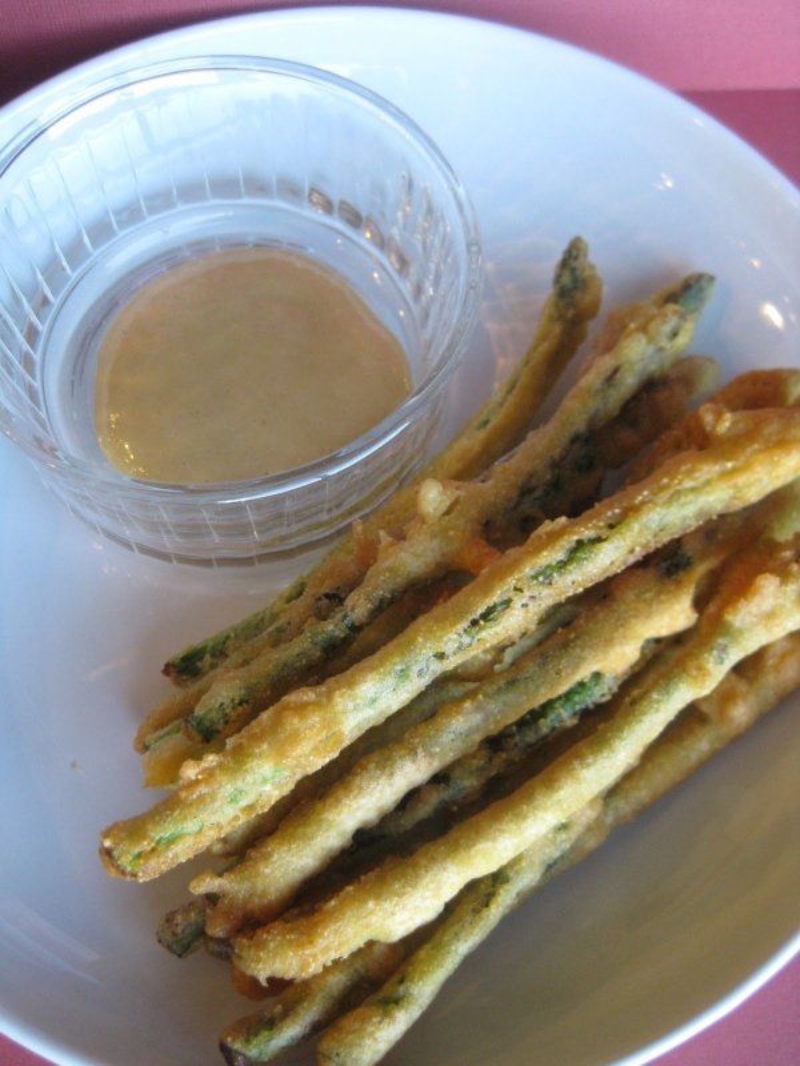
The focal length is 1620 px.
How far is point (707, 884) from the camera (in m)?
0.247
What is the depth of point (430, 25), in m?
0.299
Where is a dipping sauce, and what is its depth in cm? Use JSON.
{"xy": [243, 369], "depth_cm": 27.9}
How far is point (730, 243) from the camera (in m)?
0.291
